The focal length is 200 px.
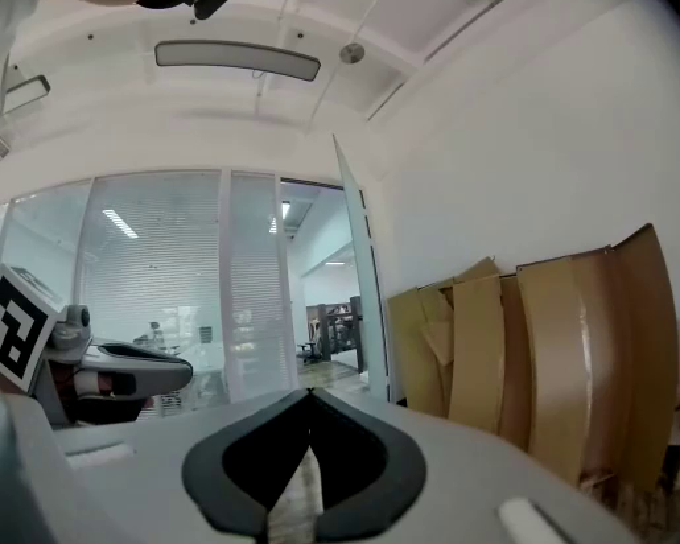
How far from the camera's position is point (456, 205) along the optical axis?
1.359 metres

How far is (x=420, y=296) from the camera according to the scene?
4.658ft

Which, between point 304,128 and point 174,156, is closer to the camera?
point 174,156

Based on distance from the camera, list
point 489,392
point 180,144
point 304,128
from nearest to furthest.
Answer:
point 489,392, point 180,144, point 304,128

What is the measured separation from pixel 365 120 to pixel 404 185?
120.5 cm

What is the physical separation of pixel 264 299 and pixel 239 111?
1.743 metres

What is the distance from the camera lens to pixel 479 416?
756 mm

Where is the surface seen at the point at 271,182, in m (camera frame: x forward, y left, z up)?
(1.485, 0.532, 0.723)

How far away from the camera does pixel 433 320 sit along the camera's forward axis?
4.238 feet

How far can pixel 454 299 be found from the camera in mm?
1120

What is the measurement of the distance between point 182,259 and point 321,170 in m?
1.360

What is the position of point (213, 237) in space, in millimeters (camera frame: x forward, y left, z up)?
(1179, 838, 251)

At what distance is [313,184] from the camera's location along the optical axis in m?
1.679

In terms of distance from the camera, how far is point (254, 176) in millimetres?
1425

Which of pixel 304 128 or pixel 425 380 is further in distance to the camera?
pixel 304 128

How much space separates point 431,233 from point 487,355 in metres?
1.001

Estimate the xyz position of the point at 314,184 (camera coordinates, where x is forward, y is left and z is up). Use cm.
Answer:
(168.5, 20.7, 77.1)

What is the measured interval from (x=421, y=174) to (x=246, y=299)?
5.628 ft

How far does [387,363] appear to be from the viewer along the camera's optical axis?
162.9 cm

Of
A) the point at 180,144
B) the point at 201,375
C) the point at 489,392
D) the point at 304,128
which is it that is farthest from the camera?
the point at 304,128

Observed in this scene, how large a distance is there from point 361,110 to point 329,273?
7.346 ft

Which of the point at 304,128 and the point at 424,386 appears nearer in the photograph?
the point at 424,386

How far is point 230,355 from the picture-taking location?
1.069 meters
